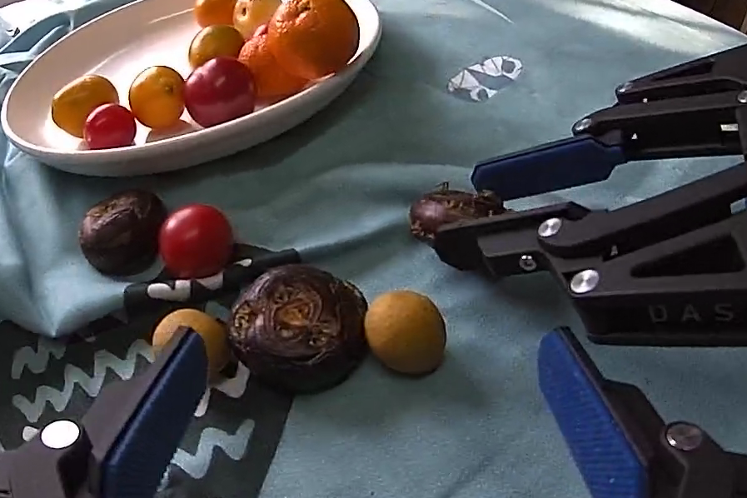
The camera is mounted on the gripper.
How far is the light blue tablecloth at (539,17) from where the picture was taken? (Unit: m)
0.35 meters.
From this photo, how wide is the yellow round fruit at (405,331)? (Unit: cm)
3 centimeters.
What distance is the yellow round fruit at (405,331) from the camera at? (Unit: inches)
6 inches.
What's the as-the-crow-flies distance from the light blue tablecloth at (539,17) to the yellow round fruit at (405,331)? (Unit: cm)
29 centimeters.
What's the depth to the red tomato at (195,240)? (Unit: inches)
7 inches.
